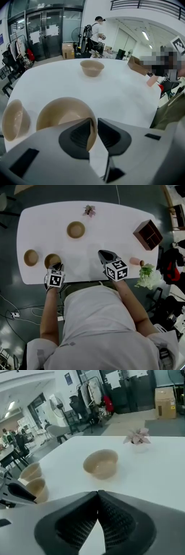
**Question:** At what distance from the camera does the table at <182, 478> appear, in m? Reply in plain English.
**Answer:** Somewhere near 0.20 m.

**Question:** I want to know how far the surface at <23, 374> is from the camera. Answer in m. Reply in plain English.
**Answer:** Its depth is about 2.16 m.

**Question:** is the camera less than 4 m away from the surface at <79, 401>
**Answer:** Yes.

**Question:** Compare the depth of the surface at <10, 413> and the surface at <129, 446>. Which is farther? Reply in plain English.
**Answer:** The surface at <10, 413> is more distant.

**Question:** From the camera, how far is the surface at <16, 380>, in m? Reply in plain English.
**Answer:** The surface at <16, 380> sits about 2.14 m away.

**Question:** What distance is the surface at <135, 388> from the camera at, in m? Reply in plain English.
**Answer:** About 2.33 m.

